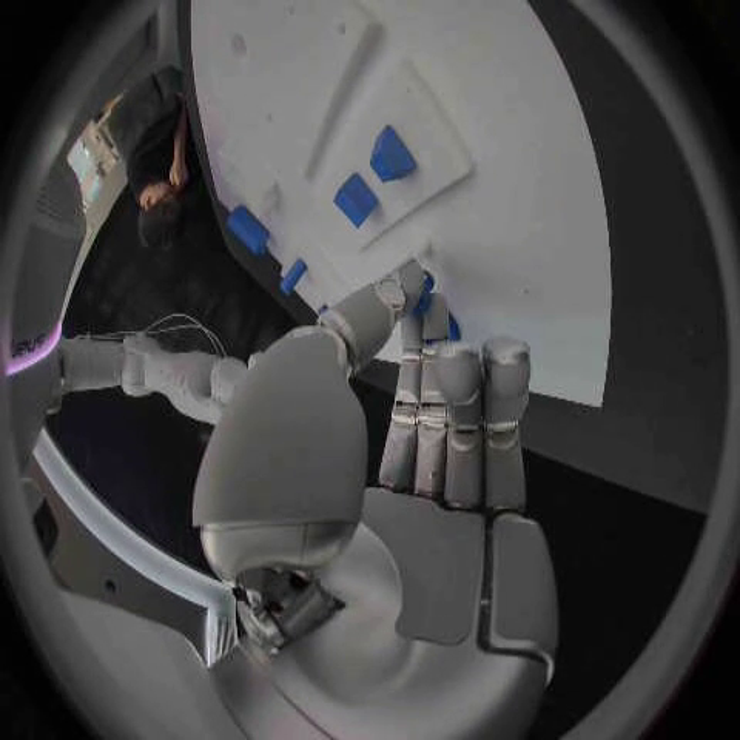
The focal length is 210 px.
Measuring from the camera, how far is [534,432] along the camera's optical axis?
0.731 feet

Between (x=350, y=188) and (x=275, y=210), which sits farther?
(x=275, y=210)

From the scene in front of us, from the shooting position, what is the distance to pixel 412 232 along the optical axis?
0.123 meters

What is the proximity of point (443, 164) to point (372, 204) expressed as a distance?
0.047 metres

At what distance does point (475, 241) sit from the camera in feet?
0.332

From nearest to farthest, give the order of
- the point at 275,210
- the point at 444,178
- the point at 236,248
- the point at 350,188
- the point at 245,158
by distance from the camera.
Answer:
the point at 444,178
the point at 350,188
the point at 245,158
the point at 275,210
the point at 236,248

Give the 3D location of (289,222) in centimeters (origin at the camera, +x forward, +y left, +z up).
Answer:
(20.1, 9.3, 13.2)

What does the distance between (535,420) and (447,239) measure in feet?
0.665

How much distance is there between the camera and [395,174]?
0.257 feet

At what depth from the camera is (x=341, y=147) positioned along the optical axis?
98 millimetres

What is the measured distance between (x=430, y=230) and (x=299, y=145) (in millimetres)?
100

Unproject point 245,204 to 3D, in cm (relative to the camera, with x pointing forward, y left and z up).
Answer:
(22.0, 17.2, 18.1)

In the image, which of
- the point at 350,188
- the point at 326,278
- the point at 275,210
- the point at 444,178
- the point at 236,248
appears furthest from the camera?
the point at 236,248

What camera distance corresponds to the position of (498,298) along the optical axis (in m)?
0.119

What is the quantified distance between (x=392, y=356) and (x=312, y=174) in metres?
0.250

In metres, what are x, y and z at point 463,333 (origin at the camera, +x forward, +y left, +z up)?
(0.172, -0.079, 0.026)

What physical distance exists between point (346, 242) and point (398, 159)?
0.102m

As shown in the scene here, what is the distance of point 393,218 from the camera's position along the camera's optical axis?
11.5 centimetres

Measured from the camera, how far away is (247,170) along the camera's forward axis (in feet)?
0.482

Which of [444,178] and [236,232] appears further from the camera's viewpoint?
[236,232]

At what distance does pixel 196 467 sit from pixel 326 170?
4.727 ft

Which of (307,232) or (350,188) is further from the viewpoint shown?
(307,232)

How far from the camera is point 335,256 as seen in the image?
0.656 feet
